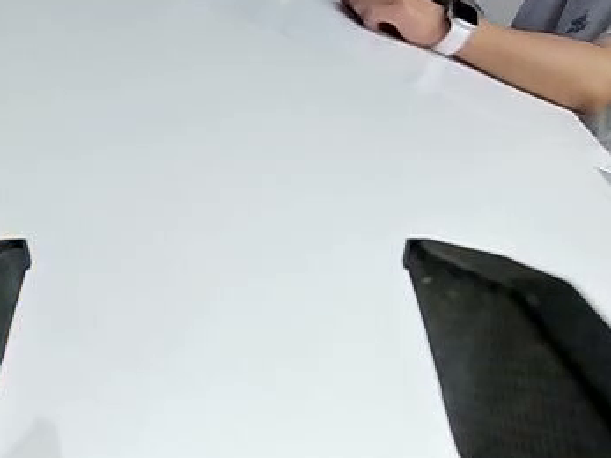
Need depth of the spot at pixel [224, 335] from the camera.
22.1 centimeters

Tell me the distance from the viewpoint to the spot at pixel [485, 25].
71.7 centimeters

What depth would a depth sensor at the camera report for the spot at pixel [451, 400]?
8.9 centimeters

checking depth order, the spot at pixel [161, 354] or the spot at pixel [87, 423] nearer the camera?
The spot at pixel [87, 423]

Need to know the nearer one: the spot at pixel [448, 360] or the spot at pixel [353, 14].
The spot at pixel [448, 360]

